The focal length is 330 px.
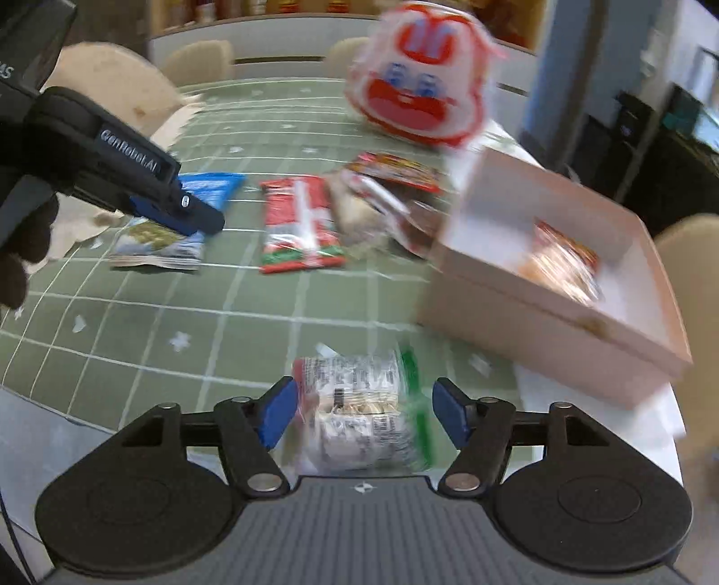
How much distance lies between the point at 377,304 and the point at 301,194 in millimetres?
142

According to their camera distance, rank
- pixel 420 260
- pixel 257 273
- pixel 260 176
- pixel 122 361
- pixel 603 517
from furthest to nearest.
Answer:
1. pixel 260 176
2. pixel 420 260
3. pixel 257 273
4. pixel 122 361
5. pixel 603 517

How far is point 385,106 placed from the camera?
1.367 ft

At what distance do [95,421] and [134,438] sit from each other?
0.15m

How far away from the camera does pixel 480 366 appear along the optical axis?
0.21 meters

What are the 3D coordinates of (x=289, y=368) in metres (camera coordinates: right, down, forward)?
(-0.046, 0.039, 0.198)

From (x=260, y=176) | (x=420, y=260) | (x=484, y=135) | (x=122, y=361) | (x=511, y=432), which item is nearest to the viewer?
(x=511, y=432)

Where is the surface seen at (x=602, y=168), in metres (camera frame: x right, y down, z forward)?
(1.572, -0.896, 1.661)

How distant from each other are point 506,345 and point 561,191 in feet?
0.67

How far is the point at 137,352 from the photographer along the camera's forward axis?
0.19 m

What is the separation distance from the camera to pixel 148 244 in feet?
0.78

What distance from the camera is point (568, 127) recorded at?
2.34 metres

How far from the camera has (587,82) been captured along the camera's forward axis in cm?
198.6

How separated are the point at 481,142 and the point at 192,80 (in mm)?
1015

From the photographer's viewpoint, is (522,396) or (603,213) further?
(603,213)

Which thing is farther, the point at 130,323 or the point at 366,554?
the point at 130,323

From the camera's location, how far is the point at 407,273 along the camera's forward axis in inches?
10.34

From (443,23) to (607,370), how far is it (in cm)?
43.9

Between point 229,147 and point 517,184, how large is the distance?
0.37 m

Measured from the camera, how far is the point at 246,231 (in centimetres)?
28.1

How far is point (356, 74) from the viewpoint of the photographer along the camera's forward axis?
16.38 inches

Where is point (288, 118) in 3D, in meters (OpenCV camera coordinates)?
(-0.126, -0.308, 0.483)

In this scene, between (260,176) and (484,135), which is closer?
(260,176)
